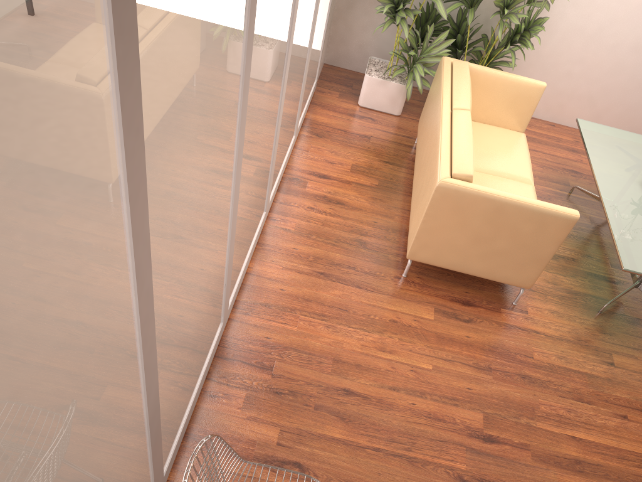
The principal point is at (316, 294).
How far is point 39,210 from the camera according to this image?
857mm

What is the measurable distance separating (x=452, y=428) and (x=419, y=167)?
6.41ft

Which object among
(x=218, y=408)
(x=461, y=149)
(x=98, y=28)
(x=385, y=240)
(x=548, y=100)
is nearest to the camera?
(x=98, y=28)

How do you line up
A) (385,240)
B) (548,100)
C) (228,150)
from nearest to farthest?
1. (228,150)
2. (385,240)
3. (548,100)

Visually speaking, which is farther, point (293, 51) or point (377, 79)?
point (377, 79)

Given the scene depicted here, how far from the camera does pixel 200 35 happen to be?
1.43 meters

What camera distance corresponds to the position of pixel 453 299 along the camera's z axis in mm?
3720

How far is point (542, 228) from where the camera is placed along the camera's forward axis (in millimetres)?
3305

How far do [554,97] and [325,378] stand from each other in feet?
13.7

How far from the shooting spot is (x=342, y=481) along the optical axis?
2.72m

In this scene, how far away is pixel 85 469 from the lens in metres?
1.38

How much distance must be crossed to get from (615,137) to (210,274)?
3.78 metres

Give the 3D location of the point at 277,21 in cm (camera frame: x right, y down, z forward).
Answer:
(-17, -121, 246)

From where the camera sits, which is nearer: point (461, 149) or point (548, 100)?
point (461, 149)

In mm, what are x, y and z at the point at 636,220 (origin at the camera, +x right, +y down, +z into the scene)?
(2154, -500, 3735)

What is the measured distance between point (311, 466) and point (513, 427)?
120 centimetres

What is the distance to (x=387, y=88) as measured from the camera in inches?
200

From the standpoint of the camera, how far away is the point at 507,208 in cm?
325

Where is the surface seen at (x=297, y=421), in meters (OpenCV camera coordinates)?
(-0.10, 0.66, 2.90)

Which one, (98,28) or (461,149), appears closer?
(98,28)

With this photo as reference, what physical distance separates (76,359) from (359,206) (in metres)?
3.28

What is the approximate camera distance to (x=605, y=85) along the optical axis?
5402 millimetres

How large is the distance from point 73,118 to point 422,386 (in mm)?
2645
